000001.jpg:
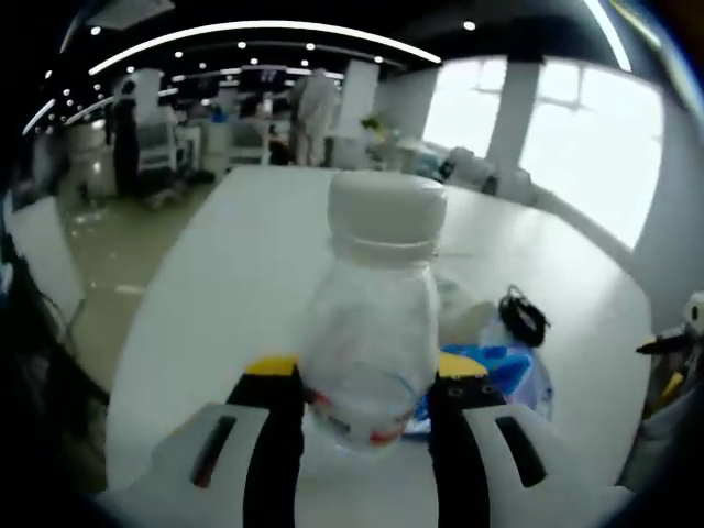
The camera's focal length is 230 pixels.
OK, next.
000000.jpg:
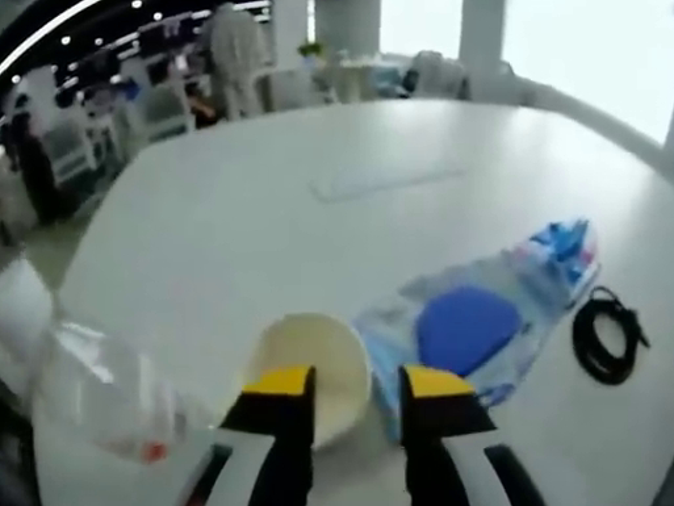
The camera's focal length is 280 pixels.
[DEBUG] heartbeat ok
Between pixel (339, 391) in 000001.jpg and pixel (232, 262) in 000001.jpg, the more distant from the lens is pixel (232, 262) in 000001.jpg.
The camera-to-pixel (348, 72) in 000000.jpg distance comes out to 2.34 meters.
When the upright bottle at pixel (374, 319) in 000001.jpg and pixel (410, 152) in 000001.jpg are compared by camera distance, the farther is pixel (410, 152) in 000001.jpg.
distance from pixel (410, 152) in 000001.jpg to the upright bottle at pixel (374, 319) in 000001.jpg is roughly 3.08 meters
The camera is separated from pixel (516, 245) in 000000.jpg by 0.30 meters.
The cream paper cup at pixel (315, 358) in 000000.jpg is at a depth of 0.13 meters.
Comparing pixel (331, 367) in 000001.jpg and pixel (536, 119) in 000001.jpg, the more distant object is pixel (536, 119) in 000001.jpg.
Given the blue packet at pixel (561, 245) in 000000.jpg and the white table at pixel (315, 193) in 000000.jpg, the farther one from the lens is the white table.
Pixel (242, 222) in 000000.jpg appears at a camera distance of 0.36 meters.
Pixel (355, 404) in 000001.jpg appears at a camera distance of 0.07 meters.
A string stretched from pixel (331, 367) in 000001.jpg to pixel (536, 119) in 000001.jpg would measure 3.19 meters.
